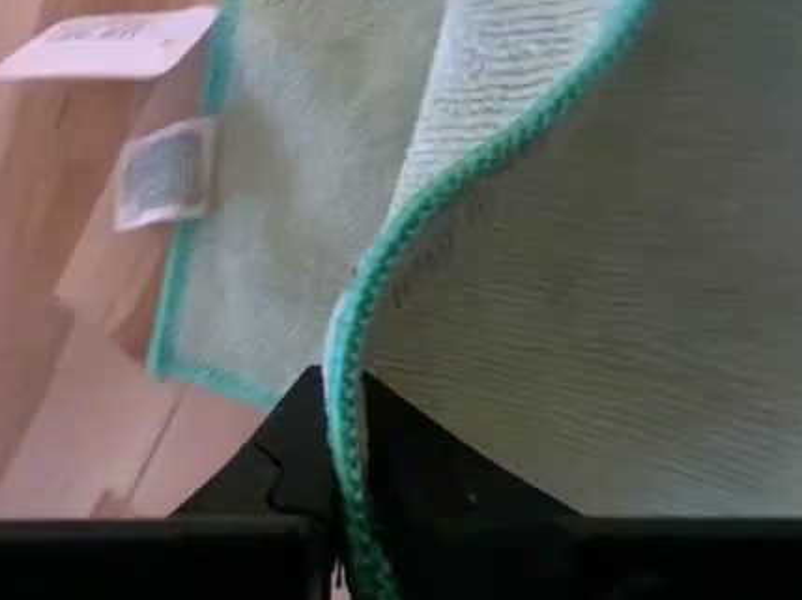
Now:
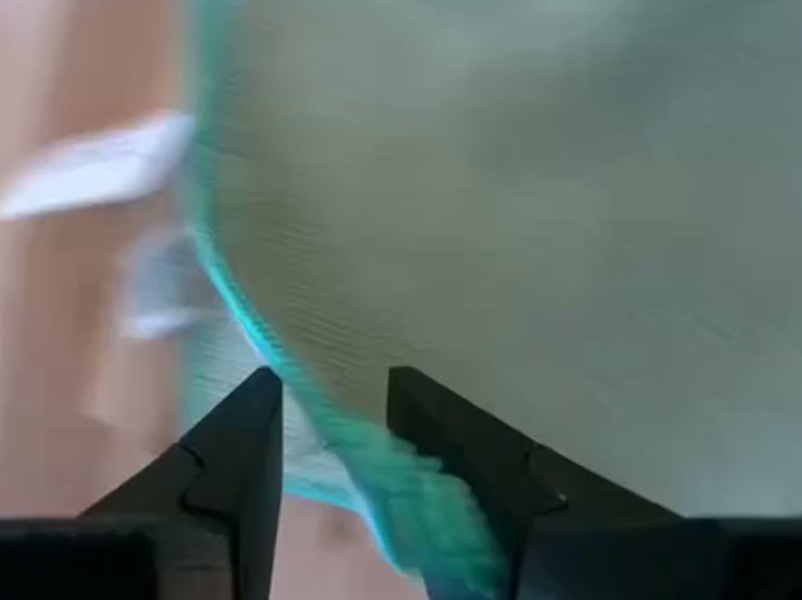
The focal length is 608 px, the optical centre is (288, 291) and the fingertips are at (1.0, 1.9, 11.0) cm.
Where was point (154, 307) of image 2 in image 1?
[147, 198]
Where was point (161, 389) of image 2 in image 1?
[139, 283]
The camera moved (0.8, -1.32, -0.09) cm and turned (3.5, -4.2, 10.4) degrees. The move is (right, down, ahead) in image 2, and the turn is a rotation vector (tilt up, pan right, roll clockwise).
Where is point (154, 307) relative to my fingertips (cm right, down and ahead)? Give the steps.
Match in image 1: (147, 198)
Lens distortion: small
Corrected for the turn = (147, 198) rotated by (-3.5, 4.2, -10.4) degrees = (183, 259)
Shift in y = 259 - 307 = -48 px
Pixels from centre = 259 - 291 = -32 px
Depth = (focal length × move down - pixels from centre × move ahead) / shift = (608 × (-1.32) - (-32) × (-0.09)) / (-48) = (-802.56 - 2.88) / (-48) = -805.44 / (-48) = 16.8 cm
Right of the camera = (x - centre x) × depth / focal length = (154 - 288) × 16.8 / 608 = -3.7 cm
Down from the camera = (y - centre y) × depth / focal length = (307 - 291) × 16.8 / 608 = 0.4 cm
From the fingertips = (right, down, depth) - fingertips = (-3.7, 0.4, 16.8) - (1.0, 1.9, 11.0) = (-4.7, -1.5, 5.8) cm
Would closing now pinch that exact spot? no
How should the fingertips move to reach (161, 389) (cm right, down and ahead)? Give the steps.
Match in image 1: (139, 283)
Lens distortion: small
Corrected for the turn = (139, 283) rotated by (-3.5, 4.2, -10.4) degrees = (189, 343)
Shift in y = 343 - 389 = -46 px
Pixels from centre = 343 - 291 = 52 px
Depth = (focal length × move down - pixels from centre × move ahead) / shift = (608 × (-1.32) - 52 × (-0.09)) / (-46) = (-802.56 - (-4.68)) / (-46) = -797.88 / (-46) = 17.3 cm
Right of the camera = (x - centre x) × depth / focal length = (161 - 288) × 17.3 / 608 = -3.6 cm
Down from the camera = (y - centre y) × depth / focal length = (389 - 291) × 17.3 / 608 = 2.8 cm
From the fingertips = (right, down, depth) - fingertips = (-3.6, 2.8, 17.3) - (1.0, 1.9, 11.0) = (-4.6, 0.9, 6.3) cm
Would closing now pinch that exact spot? no
